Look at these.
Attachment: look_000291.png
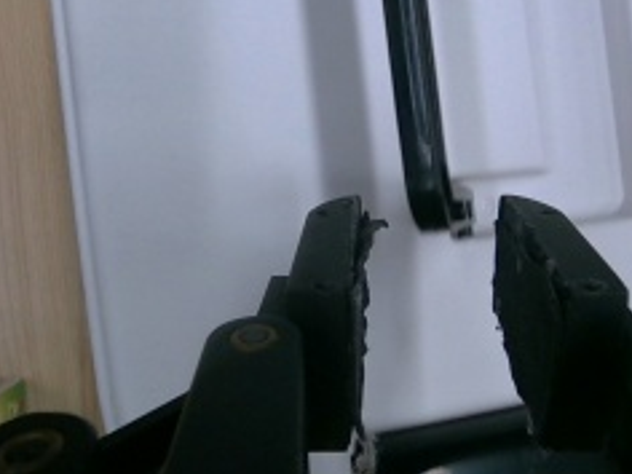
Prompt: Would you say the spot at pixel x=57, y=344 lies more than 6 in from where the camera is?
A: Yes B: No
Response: A

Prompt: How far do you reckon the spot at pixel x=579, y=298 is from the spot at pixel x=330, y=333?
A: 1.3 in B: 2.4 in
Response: A

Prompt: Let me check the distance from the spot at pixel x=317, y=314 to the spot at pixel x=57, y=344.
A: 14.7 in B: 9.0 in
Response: B

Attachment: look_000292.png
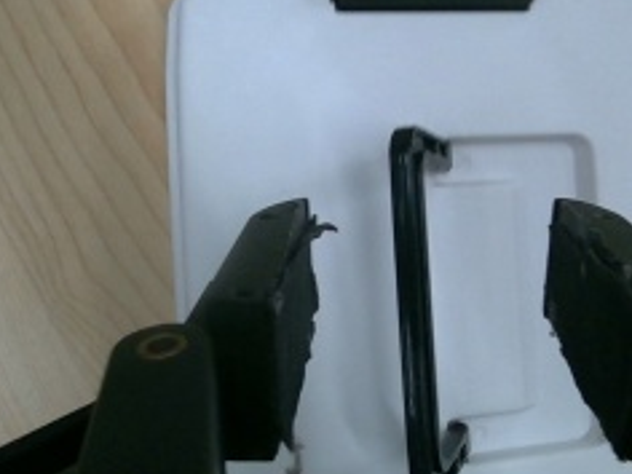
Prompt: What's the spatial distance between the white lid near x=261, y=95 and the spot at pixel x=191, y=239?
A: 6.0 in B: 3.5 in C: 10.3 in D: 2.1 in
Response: D

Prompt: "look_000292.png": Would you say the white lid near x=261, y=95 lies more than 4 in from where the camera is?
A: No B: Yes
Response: B

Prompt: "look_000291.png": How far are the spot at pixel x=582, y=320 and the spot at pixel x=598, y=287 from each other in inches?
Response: 0.2 in

